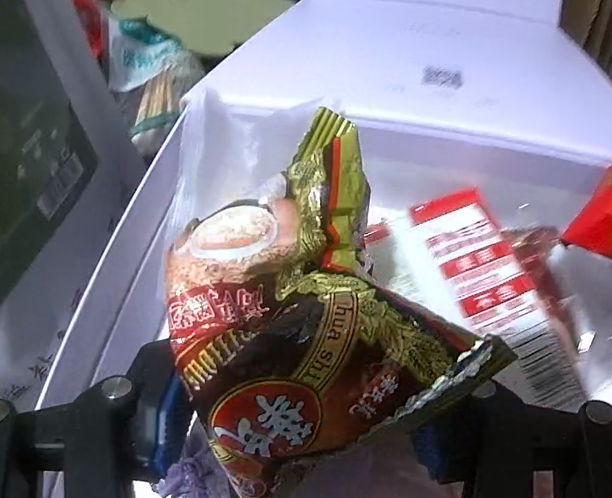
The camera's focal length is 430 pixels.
(1) distance from camera to the small purple pouch @ (x=192, y=474) (cm)? Reply in plain English.
Solution: Estimated at 12.6 centimetres.
(2) Estimate how far the small purple pouch @ (x=192, y=474) lies from the brown-and-gold snack packet @ (x=295, y=322) in the physical scene. (in cm) Reply in plain English.
Solution: Somewhere around 9.1 centimetres.
(3) Along the viewing direction, how far away is the brown-and-gold snack packet @ (x=295, y=322) (cm)? Reply in plain English.
Solution: Close to 7.2 centimetres.
(4) Camera distance of point (x=60, y=366) (cm)? Reply in plain English.
Solution: That's 11.7 centimetres.
(5) Distance of point (x=585, y=373) from the lens (cm)? Reply in plain English.
Solution: Looks like 15.0 centimetres.
